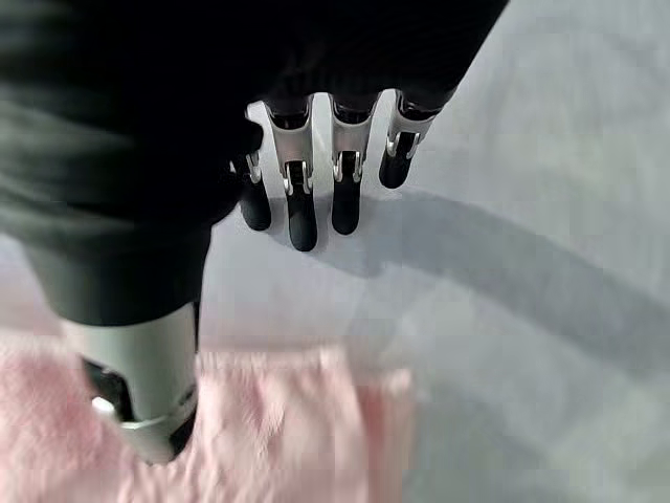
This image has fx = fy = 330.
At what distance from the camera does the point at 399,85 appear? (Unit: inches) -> 3.5
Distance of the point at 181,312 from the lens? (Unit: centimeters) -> 6.9
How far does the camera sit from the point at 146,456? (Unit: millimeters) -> 83
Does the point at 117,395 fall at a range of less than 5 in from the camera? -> yep
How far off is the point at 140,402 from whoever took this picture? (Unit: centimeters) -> 7.2
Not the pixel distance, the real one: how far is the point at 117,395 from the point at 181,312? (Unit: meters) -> 0.022
